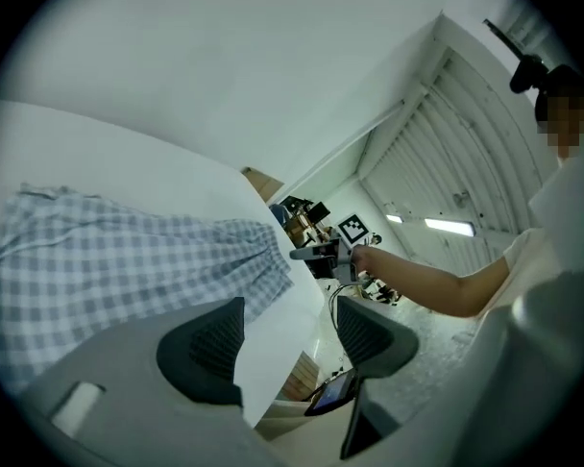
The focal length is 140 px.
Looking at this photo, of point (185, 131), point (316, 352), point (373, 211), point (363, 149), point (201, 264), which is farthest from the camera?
point (373, 211)

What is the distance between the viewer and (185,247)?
0.202 metres

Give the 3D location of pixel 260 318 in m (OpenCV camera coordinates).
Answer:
(-0.055, 0.150, 0.234)

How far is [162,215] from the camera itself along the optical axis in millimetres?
194

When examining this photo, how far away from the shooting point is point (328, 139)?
112.8 cm

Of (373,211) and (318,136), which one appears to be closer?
(318,136)

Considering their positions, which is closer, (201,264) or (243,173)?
(201,264)

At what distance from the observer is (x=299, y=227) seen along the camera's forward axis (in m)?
2.478

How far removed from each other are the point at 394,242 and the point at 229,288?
17.580 ft

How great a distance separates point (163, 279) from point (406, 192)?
13.055 feet

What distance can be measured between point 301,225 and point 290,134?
1.746 metres

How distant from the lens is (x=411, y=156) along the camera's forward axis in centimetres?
191.2

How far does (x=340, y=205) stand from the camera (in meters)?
4.432

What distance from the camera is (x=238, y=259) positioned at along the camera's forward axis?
270 millimetres

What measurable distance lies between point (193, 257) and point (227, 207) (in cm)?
18.7

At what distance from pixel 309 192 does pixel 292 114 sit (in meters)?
2.464

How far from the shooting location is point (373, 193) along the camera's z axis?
423.1 centimetres

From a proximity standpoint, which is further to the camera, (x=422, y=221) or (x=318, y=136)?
(x=422, y=221)

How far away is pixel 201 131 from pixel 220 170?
19.7cm

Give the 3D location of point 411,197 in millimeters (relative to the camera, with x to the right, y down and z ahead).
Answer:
(2751, -811, 2719)

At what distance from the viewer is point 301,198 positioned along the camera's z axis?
10.088 feet

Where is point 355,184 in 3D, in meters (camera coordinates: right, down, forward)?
(2.061, -1.593, 4.307)

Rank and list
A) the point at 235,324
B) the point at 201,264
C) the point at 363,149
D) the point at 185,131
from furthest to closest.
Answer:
the point at 363,149, the point at 185,131, the point at 201,264, the point at 235,324
